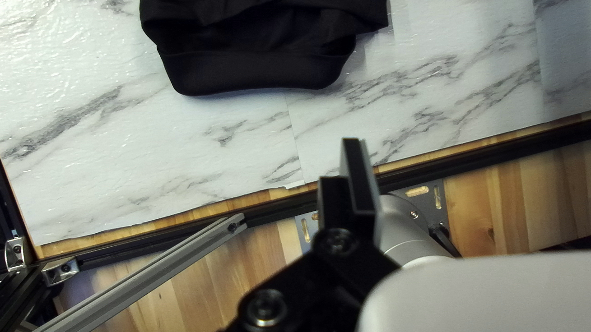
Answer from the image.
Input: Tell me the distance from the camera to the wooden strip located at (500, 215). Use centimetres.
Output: ~60.9 cm
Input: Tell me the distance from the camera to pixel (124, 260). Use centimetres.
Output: ~53.9 cm
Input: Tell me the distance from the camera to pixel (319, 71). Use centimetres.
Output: ~49.6 cm
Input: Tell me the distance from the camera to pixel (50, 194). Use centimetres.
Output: ~51.6 cm
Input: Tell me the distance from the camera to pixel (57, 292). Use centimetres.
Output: ~53.4 cm
